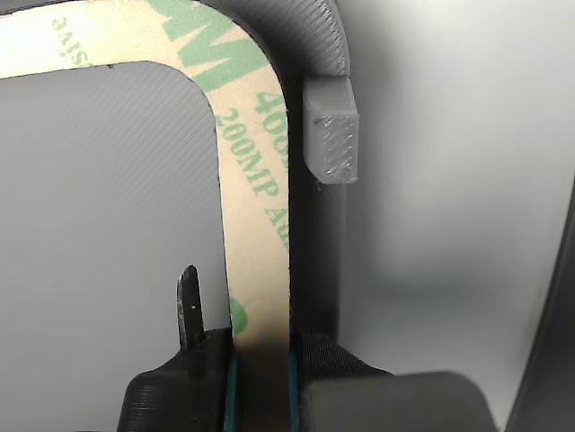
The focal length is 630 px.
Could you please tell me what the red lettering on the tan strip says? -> The lettering on the strip is actually green, not red, and the readable part includes "200MP".
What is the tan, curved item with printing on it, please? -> A strip of adhesive tape with its backing
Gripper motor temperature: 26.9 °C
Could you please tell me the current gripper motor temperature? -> 26.9 °C
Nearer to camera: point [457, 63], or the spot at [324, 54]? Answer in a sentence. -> The spot at [324, 54] is closer.
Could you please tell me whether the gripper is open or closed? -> Closed on the strip
